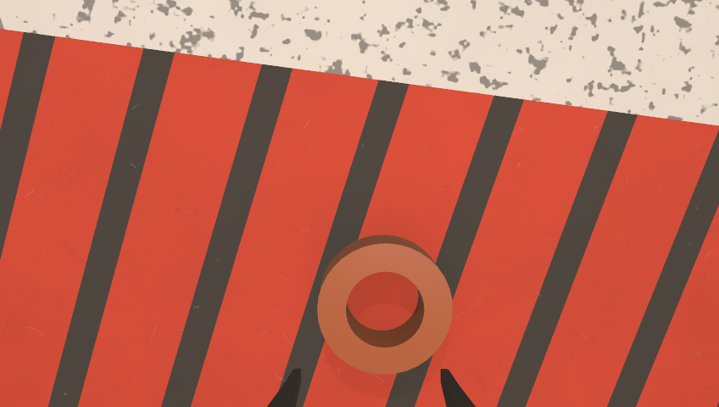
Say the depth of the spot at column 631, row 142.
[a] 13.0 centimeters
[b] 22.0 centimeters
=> b
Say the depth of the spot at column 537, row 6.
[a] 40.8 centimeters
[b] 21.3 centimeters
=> b
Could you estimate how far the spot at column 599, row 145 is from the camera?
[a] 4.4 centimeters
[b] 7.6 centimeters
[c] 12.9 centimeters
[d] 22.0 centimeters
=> d
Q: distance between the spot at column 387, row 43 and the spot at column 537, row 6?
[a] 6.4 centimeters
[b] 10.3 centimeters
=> a
